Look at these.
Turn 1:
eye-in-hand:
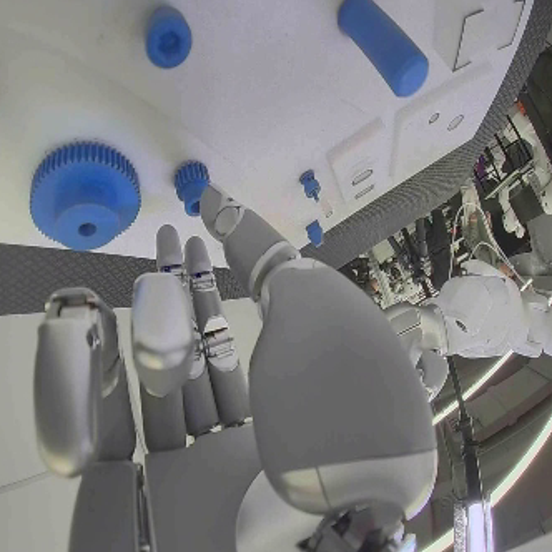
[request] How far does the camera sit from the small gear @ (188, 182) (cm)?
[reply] Around 12.4 centimetres
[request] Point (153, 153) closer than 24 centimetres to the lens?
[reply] Yes
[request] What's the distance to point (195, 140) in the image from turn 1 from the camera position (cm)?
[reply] Around 11.5 centimetres
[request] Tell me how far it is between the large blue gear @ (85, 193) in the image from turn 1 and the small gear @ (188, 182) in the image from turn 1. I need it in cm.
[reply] Around 5.9 centimetres
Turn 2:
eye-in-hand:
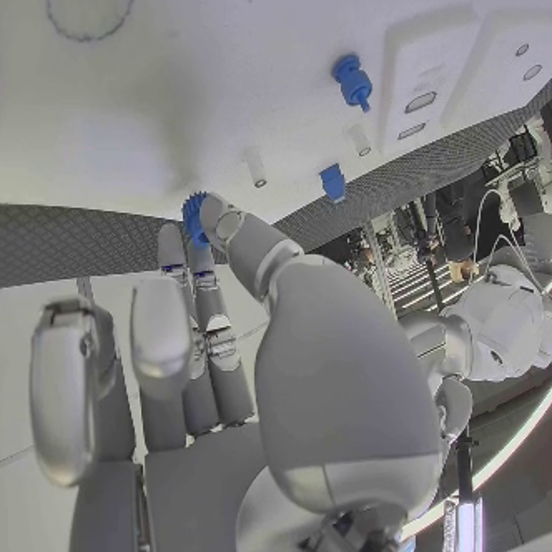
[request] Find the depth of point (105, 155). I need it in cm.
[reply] Around 7.9 centimetres
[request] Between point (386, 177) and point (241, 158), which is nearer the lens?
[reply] Point (241, 158)
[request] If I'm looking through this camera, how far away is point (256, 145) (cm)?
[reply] Around 12.9 centimetres
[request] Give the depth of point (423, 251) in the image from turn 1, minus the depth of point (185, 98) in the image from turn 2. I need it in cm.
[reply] 60.8 centimetres
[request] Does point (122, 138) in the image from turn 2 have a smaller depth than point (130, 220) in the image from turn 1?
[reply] Yes
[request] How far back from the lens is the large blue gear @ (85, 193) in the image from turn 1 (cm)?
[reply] Around 7.9 centimetres
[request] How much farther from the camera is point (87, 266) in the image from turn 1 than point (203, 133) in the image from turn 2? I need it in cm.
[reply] 5.3 centimetres
